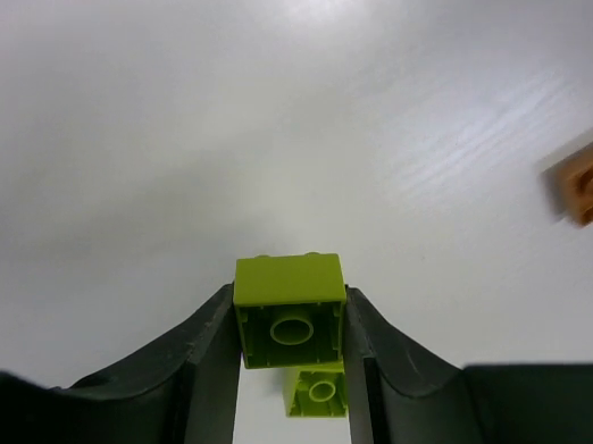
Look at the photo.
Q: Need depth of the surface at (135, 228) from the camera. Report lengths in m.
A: 0.192 metres
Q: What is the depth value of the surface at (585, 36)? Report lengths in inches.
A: 7.4 inches
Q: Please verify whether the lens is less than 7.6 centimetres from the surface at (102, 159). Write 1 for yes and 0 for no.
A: 0
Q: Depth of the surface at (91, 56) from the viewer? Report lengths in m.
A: 0.165 metres
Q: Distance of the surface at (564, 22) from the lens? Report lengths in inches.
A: 7.2 inches
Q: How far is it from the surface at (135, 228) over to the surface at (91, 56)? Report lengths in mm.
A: 69 millimetres
